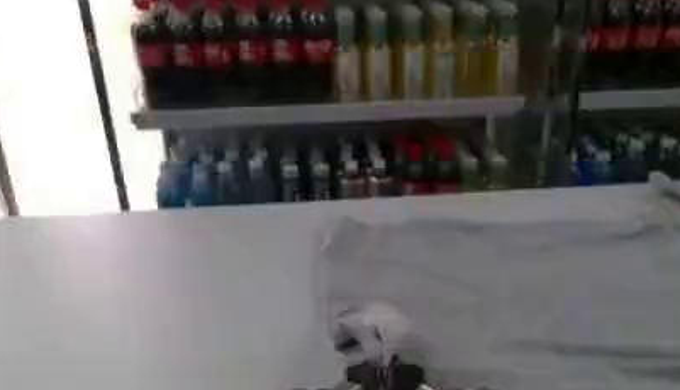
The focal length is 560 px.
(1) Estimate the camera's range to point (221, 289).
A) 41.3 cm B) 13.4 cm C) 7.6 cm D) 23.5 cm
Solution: A)
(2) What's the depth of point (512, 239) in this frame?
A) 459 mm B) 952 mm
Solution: A)
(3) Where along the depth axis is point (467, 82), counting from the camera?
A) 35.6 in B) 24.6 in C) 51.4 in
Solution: C)
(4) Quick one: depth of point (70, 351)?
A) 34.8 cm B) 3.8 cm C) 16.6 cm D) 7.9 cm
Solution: A)
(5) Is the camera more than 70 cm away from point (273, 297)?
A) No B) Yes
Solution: A)
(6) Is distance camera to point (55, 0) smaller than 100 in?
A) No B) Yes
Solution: B)
